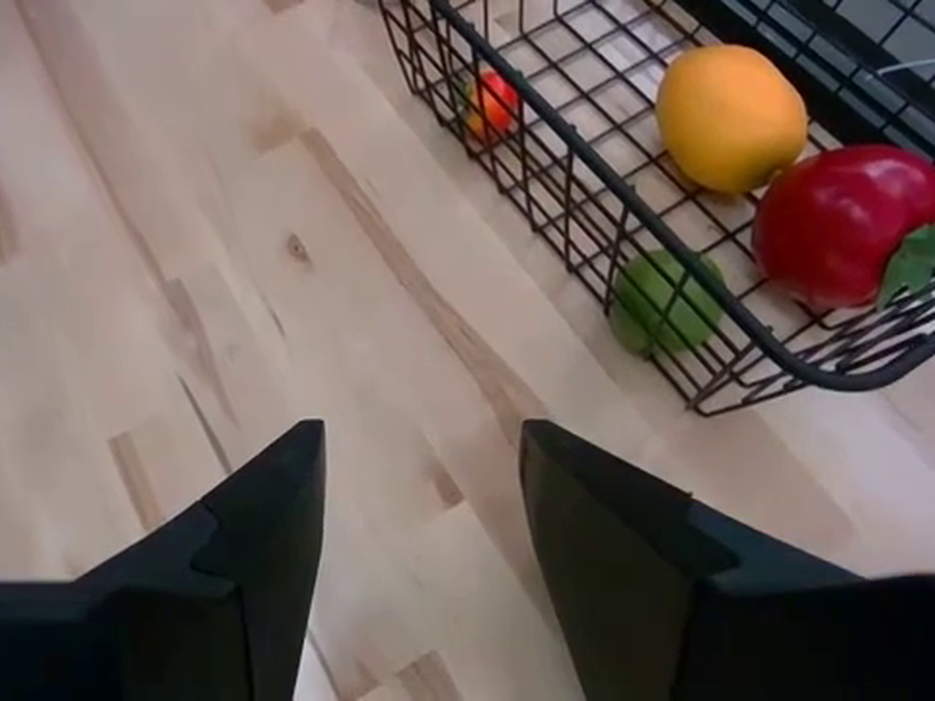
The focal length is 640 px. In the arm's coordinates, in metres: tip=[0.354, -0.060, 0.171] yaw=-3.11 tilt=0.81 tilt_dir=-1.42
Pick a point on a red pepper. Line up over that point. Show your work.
Red pepper: at (850, 215)
Going straight down, the gripper lands at: (453, 565)
Offset right in the image ≈ 0.164 m
Offset up in the image ≈ 0.125 m
Image right, in the arm's axes = (cos(yaw), sin(yaw)) = (cos(-3.11), sin(-3.11)) = (-1.000, -0.032)
Image up, in the arm's axes = (-sin(yaw), cos(yaw)) = (0.032, -1.000)
Move = offset right · image right + offset up · image up = 0.164 · (-1.000, -0.032) + 0.125 · (0.032, -1.000) = (-0.160, -0.130) m
Goal = tip + move = (0.354, -0.060) + (-0.160, -0.130) = (0.194, -0.190) m
Distance to move = √((-0.160)² + (-0.130)²) = 0.206 m
Lined up already (within 0.02 m)? 0.206 ≥ 0.02, so no
